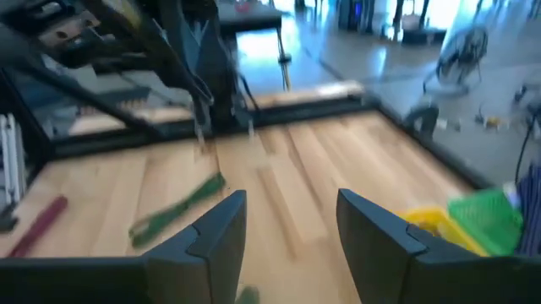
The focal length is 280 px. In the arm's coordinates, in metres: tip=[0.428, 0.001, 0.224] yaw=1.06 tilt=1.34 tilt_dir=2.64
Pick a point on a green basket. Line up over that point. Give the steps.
Green basket: at (483, 214)
Spot straight below the gripper: below the picture
Gap right in the picture: about 0.268 m
Gap up in the picture: about 0.175 m
Picture right, in the arm's axes = (cos(yaw), sin(yaw)) = (cos(1.06), sin(1.06)) = (0.489, 0.872)
Picture up, in the arm's axes = (-sin(yaw), cos(yaw)) = (-0.872, 0.489)
Move = gap right * picture right + gap up * picture up = 0.268 * (0.489, 0.872) + 0.175 * (-0.872, 0.489) = (-0.022, 0.319) m
New position = tip + move = (0.428, 0.001) + (-0.022, 0.319) = (0.406, 0.320) m
Distance to move = sqrt((-0.022)^2 + 0.319^2) = 0.320 m
Lined up already (within 0.02 m)? 0.320 >= 0.02, so no
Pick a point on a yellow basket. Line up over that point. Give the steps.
Yellow basket: at (431, 218)
Spot straight below the gripper: below the picture
Gap right in the picture: about 0.180 m
Gap up in the picture: about 0.151 m
Picture right, in the arm's axes = (cos(yaw), sin(yaw)) = (cos(1.06), sin(1.06)) = (0.489, 0.872)
Picture up, in the arm's axes = (-sin(yaw), cos(yaw)) = (-0.872, 0.489)
Move = gap right * picture right + gap up * picture up = 0.180 * (0.489, 0.872) + 0.151 * (-0.872, 0.489) = (-0.044, 0.231) m
New position = tip + move = (0.428, 0.001) + (-0.044, 0.231) = (0.384, 0.232) m
Distance to move = sqrt((-0.044)^2 + 0.231^2) = 0.235 m
Lined up already (within 0.02 m)? 0.235 >= 0.02, so no
